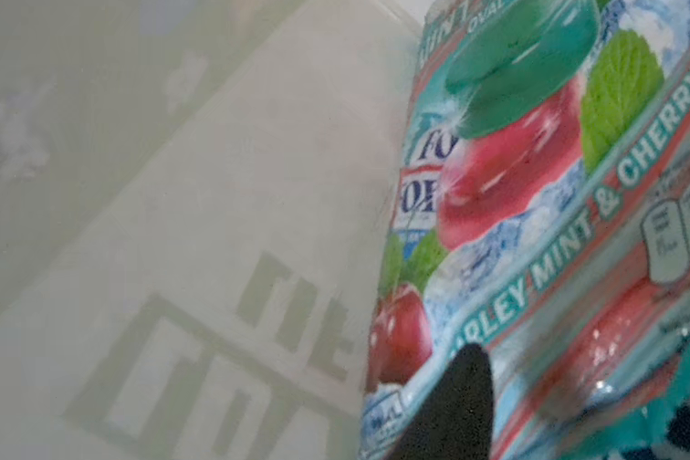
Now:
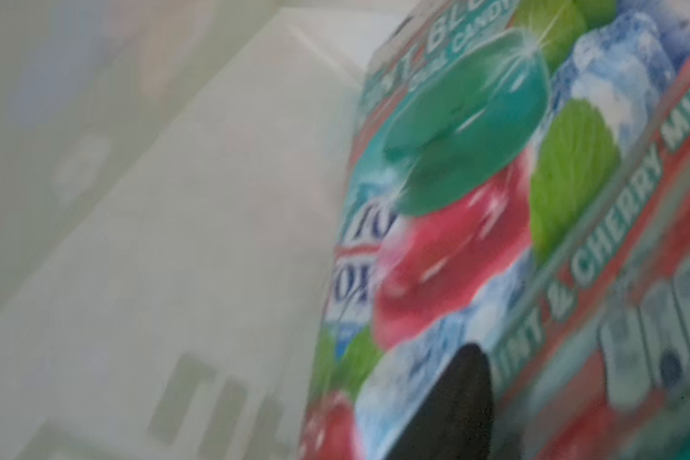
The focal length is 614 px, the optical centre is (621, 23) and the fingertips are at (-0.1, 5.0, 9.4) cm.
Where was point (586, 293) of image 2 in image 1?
[631, 193]
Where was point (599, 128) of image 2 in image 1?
[644, 53]
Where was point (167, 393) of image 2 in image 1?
[251, 283]
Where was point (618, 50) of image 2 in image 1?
out of view
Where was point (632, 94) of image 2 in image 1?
[675, 22]
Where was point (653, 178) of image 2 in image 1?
out of view
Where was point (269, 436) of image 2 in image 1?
[335, 332]
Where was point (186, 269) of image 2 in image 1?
[269, 183]
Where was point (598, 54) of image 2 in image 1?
out of view
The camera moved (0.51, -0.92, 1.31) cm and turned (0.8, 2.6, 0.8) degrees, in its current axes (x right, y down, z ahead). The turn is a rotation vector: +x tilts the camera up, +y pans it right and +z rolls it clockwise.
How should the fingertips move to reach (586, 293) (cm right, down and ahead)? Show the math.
Same point in image 1: (631, 193)
Lens distortion: small
With the camera's turn undone = (631, 193) rotated by (-0.8, -2.6, -0.8) degrees = (606, 202)
Disparity in y = 202 − 293 = -91 px
Pixels from centre = 202 − 23 = 179 px
Depth = (focal length × move down − pixels from centre × move ahead) ÷ disparity = (614 × (-0.92) − 179 × 1.31) ÷ (-91) = (-564.88 − 234.49) ÷ (-91) = -799.37 ÷ (-91) = 8.8 cm
Right of the camera ≈ -0.5 cm
Down from the camera ≈ 3.6 cm
From the fingertips = (right, down, depth) − fingertips = (-0.5, 3.6, 8.8) − (-0.1, 5.0, 9.4) = (-0.4, -1.4, -0.6) cm
If I closed now, would that point be between the fingertips? maybe
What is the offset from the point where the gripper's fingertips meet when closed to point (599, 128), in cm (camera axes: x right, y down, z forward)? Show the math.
Same point in image 1: (644, 53)
Lens distortion: small
With the camera's turn undone = (644, 53) rotated by (-0.8, -2.6, -0.8) degrees = (617, 61)
Disparity in y = 61 − 128 = -67 px
Pixels from centre = 61 − 23 = 38 px
Depth = (focal length × move down − pixels from centre × move ahead) ÷ disparity = (614 × (-0.92) − 38 × 1.31) ÷ (-67) = (-564.88 − 49.78) ÷ (-67) = -614.66 ÷ (-67) = 9.2 cm
Right of the camera = (x − centre x) × depth ÷ focal length = (599 − 621) × 9.2 ÷ 614 = -0.3 cm
Down from the camera = (y − centre y) × depth ÷ focal length = (128 − 23) × 9.2 ÷ 614 = 1.6 cm
From the fingertips = (right, down, depth) − fingertips = (-0.3, 1.6, 9.2) − (-0.1, 5.0, 9.4) = (-0.2, -3.4, -0.2) cm
If I closed now, would that point be between the fingertips? no
